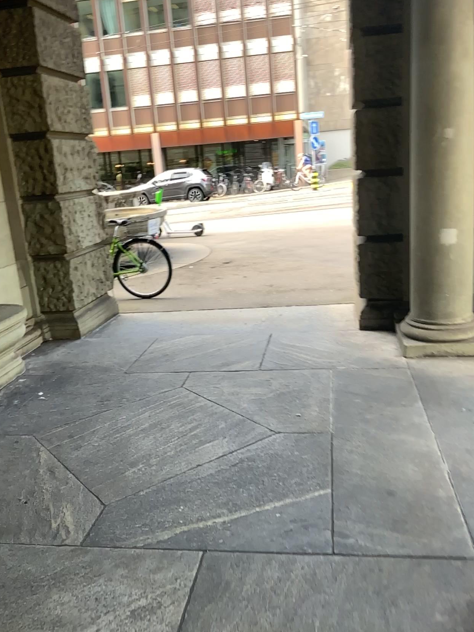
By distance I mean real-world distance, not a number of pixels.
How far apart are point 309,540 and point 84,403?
6.46 feet

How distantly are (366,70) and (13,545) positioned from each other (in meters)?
3.89

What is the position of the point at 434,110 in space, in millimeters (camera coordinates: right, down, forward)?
(1277, -1330, 3900)

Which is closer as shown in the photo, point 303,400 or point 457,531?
point 457,531

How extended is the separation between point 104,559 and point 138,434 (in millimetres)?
1060

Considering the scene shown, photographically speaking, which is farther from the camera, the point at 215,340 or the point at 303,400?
the point at 215,340

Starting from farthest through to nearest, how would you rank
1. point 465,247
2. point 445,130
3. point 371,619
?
1. point 465,247
2. point 445,130
3. point 371,619

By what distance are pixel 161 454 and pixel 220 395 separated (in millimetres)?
785

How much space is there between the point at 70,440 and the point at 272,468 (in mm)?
1171

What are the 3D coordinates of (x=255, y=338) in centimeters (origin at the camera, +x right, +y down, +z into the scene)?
(15, 18, 492)

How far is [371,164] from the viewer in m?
4.68

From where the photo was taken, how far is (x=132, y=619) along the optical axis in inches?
78.0

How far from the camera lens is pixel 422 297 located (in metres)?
4.27

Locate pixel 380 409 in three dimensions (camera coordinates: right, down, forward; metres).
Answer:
(0.80, 0.52, 3.39)

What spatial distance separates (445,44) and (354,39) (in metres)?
0.85

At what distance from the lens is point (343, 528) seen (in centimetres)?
237

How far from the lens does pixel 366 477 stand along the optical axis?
2707mm

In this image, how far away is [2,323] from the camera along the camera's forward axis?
4157 mm

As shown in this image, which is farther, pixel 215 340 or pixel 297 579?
pixel 215 340

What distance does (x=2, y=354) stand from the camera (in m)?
4.22

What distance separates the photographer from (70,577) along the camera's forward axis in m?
2.22

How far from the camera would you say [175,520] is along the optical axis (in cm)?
251

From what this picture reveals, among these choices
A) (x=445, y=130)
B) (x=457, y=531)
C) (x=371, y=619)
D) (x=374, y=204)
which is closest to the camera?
(x=371, y=619)
